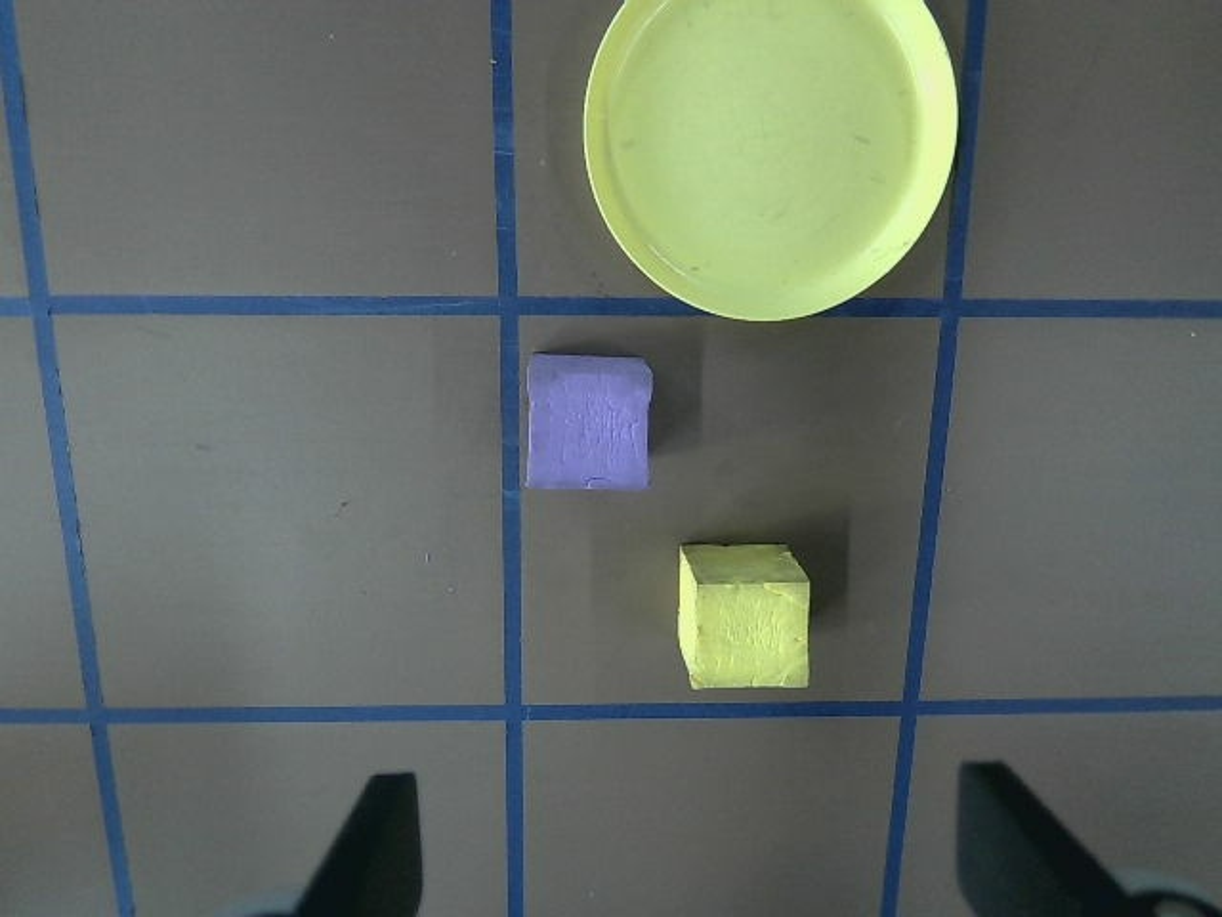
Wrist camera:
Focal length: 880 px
Grasp planning: width of the purple block seen at column 587, row 400? Round it.
6 centimetres
need distance the purple block seen at column 587, row 400 to the yellow plate seen at column 770, row 138
Round it.
17 centimetres
